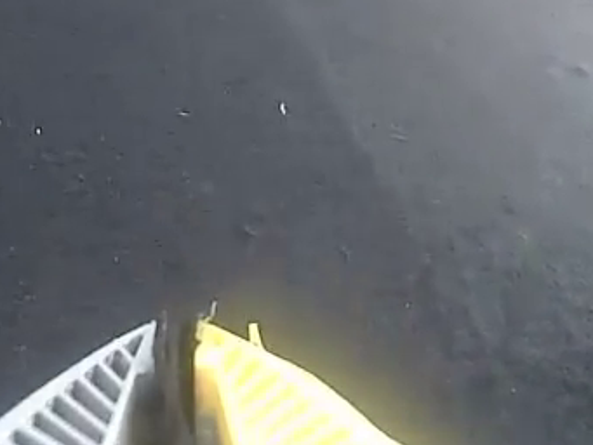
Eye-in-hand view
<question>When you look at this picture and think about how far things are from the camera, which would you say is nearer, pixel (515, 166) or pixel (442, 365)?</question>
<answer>pixel (442, 365)</answer>
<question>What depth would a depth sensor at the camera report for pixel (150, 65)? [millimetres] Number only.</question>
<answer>306</answer>
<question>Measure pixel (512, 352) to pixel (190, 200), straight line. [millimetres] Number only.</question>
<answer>128</answer>
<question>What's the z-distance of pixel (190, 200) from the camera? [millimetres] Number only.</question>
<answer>269</answer>
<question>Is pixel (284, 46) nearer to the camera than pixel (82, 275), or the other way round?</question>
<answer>pixel (82, 275)</answer>
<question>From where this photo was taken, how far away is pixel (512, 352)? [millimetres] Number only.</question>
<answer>292</answer>
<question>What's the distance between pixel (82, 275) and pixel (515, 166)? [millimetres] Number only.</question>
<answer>209</answer>
